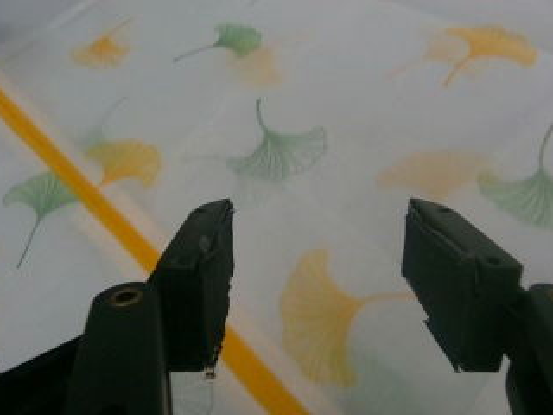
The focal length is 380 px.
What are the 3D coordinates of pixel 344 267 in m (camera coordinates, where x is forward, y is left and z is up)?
(0.167, -0.031, -0.027)

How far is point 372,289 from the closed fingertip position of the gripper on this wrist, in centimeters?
6.2

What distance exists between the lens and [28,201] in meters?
0.218

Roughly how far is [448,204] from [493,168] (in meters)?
0.032

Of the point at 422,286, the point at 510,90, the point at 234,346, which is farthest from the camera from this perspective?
the point at 510,90

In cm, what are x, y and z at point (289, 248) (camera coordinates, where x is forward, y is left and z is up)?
(17.6, -0.6, -1.9)

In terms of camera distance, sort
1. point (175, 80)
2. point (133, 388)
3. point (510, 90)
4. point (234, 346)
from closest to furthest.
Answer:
point (133, 388) < point (234, 346) < point (510, 90) < point (175, 80)

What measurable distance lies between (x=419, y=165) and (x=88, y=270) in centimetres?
17.3

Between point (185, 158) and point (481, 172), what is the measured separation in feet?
0.514

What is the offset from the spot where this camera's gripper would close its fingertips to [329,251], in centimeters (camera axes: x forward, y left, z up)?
(6.0, -1.2, -1.4)

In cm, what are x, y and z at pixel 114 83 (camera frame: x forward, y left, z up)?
(26.3, 11.2, 8.6)

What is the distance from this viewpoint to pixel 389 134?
20.4 centimetres

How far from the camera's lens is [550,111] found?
19.4 cm

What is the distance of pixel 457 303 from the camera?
0.075 m

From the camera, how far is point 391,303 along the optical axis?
155 millimetres

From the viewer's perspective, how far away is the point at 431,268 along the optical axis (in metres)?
0.085

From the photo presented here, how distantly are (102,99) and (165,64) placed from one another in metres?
0.048

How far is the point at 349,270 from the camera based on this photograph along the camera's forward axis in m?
0.165

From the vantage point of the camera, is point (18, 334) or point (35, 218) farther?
point (35, 218)

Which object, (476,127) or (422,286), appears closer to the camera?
(422,286)

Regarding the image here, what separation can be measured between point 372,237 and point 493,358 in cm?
10.1

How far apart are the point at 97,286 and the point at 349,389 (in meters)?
0.125

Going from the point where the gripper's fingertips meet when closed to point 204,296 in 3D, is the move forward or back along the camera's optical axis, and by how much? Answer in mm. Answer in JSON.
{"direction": "back", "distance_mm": 38}

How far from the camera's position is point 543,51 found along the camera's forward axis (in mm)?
220

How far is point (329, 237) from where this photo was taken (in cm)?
17.6

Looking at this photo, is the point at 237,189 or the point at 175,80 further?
the point at 175,80

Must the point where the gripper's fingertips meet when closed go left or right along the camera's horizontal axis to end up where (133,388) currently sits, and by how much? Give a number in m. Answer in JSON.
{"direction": "left", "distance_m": 0.032}
